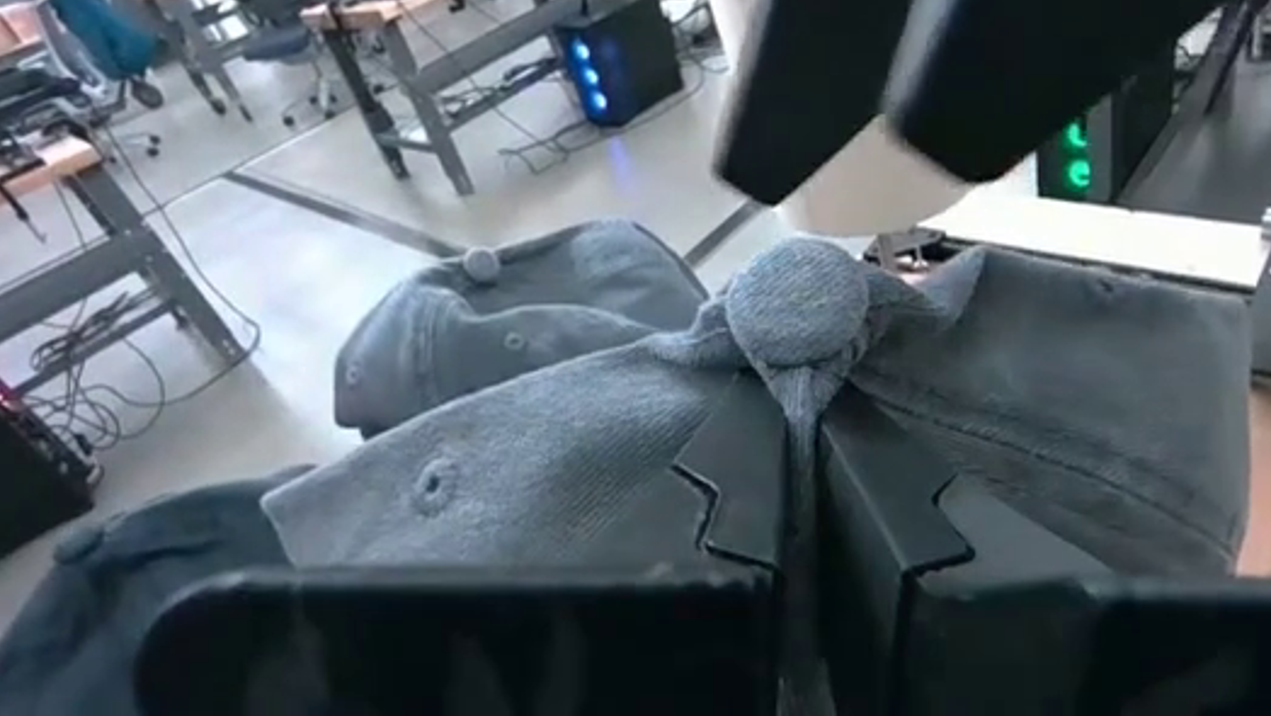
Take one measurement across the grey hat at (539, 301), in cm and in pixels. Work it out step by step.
True size ≈ 14.6 cm
Endpoints: (336, 372), (676, 254)
Size in the image = √((676 − 336)² + (372 − 254)²) = 360 px
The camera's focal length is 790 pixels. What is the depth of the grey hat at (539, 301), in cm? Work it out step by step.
Depth = focal length × true size / size in the image = 790 × 14.6 / 360 = 32.0 cm
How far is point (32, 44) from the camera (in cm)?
451.7
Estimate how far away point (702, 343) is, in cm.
11.5
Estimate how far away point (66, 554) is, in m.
0.260
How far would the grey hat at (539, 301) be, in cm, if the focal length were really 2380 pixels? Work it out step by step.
Depth = focal length × true size / size in the image = 2380 × 14.6 / 360 = 96.5 cm
